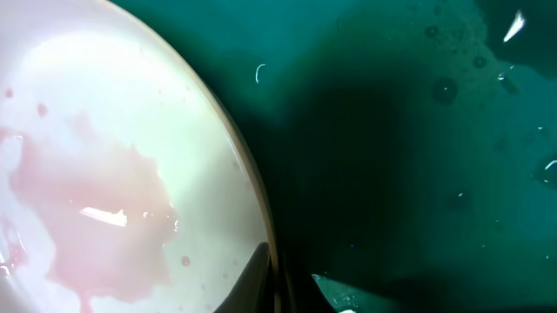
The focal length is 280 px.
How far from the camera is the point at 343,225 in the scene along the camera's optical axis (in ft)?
0.31

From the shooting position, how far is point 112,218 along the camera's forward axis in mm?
129

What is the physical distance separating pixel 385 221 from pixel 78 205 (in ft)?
0.45

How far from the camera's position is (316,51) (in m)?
0.09

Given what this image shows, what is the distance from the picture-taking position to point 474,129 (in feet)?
0.26

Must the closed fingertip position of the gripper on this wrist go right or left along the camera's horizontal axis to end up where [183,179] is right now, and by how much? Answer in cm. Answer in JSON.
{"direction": "left", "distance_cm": 3.7}

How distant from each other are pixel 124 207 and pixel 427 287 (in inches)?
4.89

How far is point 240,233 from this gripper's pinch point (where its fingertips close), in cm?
1.8

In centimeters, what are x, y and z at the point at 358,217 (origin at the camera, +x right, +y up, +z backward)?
(2.7, -2.1, -9.3)

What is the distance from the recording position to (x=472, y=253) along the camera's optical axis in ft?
0.28

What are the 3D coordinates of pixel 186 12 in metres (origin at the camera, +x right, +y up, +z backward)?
(-0.032, 0.051, -0.100)

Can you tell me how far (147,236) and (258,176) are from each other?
0.06 m

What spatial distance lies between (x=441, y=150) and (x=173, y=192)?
9.8 cm

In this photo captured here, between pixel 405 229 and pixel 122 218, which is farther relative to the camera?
pixel 122 218

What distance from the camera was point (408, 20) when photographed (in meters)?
0.08

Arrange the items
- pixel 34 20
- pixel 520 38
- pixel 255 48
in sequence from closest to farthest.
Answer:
pixel 520 38 < pixel 255 48 < pixel 34 20

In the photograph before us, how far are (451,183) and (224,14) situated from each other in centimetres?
9.1

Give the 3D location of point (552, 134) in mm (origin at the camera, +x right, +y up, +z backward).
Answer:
(72, 6, -73)

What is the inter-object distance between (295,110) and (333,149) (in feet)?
0.06

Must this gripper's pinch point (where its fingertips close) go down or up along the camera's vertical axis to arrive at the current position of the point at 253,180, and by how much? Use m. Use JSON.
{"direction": "up", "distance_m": 0.026}

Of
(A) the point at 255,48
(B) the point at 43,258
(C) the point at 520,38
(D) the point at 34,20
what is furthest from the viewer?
(B) the point at 43,258

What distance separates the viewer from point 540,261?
0.259ft

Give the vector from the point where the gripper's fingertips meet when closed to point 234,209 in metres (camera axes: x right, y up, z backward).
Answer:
(-0.015, 0.015, -0.012)

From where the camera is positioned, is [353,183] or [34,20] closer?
[353,183]

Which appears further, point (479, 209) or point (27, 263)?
point (27, 263)

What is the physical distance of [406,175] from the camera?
8.6cm

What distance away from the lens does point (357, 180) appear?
0.09m
